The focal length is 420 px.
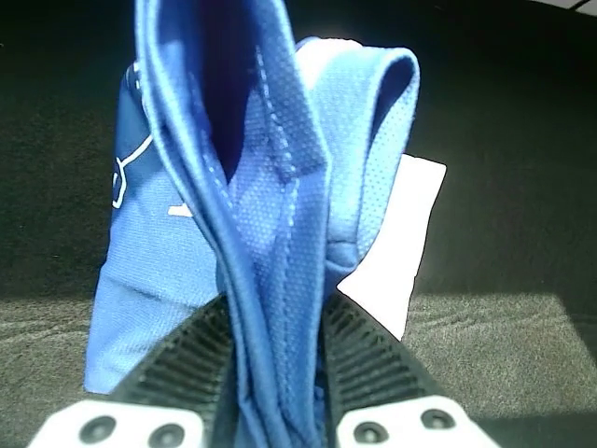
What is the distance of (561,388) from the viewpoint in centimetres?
34.3

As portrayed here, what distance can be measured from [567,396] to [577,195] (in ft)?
0.569

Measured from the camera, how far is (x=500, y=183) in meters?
0.367

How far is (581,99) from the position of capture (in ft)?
1.338

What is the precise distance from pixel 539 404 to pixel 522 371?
29mm

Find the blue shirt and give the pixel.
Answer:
[271, 187]

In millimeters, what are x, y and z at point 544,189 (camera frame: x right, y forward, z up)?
(221, 377, 26)

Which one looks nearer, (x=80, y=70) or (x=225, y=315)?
(x=225, y=315)

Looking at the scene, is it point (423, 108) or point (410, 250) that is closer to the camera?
point (410, 250)

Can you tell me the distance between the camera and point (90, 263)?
0.897 ft

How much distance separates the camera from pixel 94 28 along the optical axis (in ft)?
0.990

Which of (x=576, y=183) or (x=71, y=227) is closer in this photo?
(x=71, y=227)

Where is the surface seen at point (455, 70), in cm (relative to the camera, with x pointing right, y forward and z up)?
(14.3, 37.8, 13.1)

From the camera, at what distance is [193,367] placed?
0.303 ft

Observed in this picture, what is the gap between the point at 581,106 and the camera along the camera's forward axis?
0.406 meters

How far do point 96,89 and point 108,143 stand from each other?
0.040 meters

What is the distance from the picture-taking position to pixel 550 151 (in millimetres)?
387
